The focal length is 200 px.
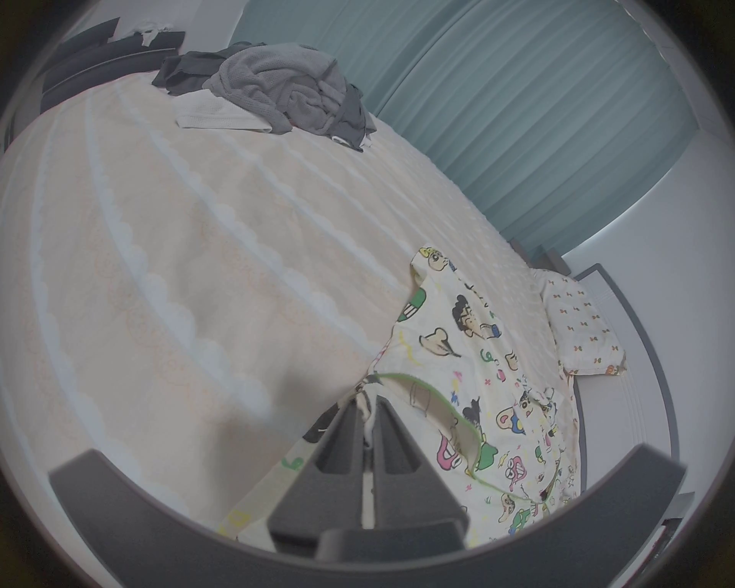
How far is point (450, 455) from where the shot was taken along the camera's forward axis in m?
0.113

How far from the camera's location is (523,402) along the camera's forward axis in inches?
8.96

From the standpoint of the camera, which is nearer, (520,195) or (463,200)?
(463,200)

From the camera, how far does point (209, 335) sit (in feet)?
0.306

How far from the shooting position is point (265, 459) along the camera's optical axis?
0.078m

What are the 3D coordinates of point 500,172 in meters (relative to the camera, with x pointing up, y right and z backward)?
(0.778, 0.853, -0.992)

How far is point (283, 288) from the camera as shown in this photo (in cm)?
13.5

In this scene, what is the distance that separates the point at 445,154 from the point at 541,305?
1041mm

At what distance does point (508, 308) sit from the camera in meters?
0.392

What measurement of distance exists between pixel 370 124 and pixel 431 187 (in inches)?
10.04

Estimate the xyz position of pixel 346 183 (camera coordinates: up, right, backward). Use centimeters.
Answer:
(15.8, -2.9, -26.3)

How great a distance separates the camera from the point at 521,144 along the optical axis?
32.69 inches

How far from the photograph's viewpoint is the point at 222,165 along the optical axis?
15.4cm

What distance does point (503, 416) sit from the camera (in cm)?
18.6

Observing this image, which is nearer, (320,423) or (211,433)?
(211,433)

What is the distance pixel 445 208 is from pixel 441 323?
425 millimetres

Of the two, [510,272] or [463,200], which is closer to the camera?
[510,272]

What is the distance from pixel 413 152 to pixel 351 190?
69.9cm

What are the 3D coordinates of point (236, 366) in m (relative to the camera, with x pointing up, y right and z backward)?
(-0.041, -0.073, -0.095)

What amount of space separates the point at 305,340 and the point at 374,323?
6.1cm

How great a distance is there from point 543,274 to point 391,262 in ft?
3.802

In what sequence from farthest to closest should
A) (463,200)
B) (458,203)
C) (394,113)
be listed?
(394,113) > (463,200) > (458,203)

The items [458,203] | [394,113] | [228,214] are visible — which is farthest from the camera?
[394,113]
